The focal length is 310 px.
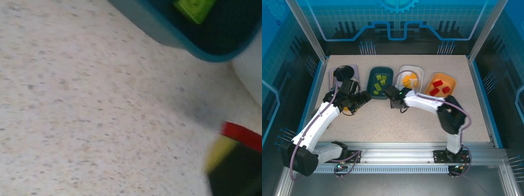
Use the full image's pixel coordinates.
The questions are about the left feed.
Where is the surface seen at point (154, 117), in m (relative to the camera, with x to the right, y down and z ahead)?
(0.022, 0.019, 0.307)

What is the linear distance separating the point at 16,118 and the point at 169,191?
0.625 feet

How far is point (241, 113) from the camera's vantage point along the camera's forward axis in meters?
0.378

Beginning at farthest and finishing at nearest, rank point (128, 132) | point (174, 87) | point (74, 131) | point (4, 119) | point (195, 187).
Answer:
point (195, 187) > point (174, 87) > point (128, 132) > point (74, 131) > point (4, 119)

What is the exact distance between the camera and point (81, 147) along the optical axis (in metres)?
0.268

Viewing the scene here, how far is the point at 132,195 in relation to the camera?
1.022 ft

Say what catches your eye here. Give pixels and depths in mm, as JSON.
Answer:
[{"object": "table", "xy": [34, 112], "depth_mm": 239}]

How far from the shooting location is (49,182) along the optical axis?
10.13 inches

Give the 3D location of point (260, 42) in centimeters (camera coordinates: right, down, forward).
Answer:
(12.5, -5.4, 31.5)

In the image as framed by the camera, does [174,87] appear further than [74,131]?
Yes

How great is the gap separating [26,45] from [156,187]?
0.199m

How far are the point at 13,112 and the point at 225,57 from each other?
172mm

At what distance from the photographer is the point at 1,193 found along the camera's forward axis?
235 mm

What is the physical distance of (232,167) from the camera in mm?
240

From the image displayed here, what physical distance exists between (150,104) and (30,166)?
127 mm

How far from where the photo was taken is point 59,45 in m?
0.240

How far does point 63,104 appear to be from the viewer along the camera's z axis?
0.251 metres

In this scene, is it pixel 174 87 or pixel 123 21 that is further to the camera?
pixel 174 87
